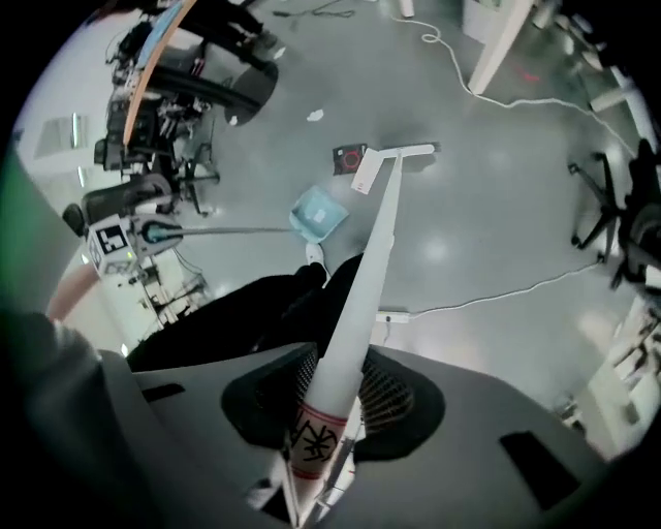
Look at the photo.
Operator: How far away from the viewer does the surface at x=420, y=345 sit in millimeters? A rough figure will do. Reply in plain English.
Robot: About 866 mm.
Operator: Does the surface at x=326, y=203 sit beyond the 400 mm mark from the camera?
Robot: yes
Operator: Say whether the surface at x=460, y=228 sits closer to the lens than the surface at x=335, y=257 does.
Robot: yes
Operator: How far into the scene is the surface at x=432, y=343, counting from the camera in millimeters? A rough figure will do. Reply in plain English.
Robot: It's roughly 833 mm from the lens.
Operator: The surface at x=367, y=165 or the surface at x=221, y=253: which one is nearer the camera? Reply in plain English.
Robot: the surface at x=367, y=165
